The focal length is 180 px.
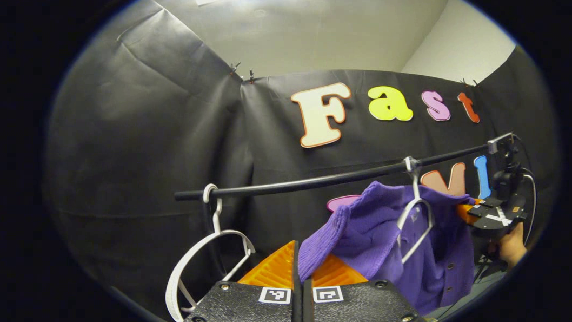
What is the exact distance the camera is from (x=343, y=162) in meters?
0.639

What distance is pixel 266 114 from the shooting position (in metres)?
0.771

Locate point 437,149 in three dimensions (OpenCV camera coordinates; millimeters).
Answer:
(688, -62, 562)

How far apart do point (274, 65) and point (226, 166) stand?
198.1cm

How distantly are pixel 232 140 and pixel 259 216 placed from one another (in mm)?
326

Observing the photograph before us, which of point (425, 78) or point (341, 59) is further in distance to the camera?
point (341, 59)

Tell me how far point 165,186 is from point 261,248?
42.0cm

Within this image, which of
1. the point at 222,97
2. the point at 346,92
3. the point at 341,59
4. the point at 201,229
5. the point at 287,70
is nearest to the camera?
the point at 201,229

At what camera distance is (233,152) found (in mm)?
594

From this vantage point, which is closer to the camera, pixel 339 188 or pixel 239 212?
pixel 239 212

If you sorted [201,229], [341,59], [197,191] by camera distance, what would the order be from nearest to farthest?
[197,191], [201,229], [341,59]

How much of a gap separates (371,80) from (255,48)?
1.570 metres

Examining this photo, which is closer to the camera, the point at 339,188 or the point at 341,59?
the point at 339,188

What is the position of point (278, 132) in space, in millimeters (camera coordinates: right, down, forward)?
(-35, -139, 729)

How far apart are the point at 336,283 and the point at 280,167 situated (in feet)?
1.986

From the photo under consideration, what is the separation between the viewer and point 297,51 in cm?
167.4

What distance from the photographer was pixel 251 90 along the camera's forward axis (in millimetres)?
851

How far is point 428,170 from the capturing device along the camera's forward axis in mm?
536

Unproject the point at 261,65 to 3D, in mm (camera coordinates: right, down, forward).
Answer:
(-338, -1398, 1906)

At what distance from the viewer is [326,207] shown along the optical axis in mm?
606

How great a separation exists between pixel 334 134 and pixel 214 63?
2.048ft

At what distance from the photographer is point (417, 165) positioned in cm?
25.0

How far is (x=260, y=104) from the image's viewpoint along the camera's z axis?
79.8 centimetres
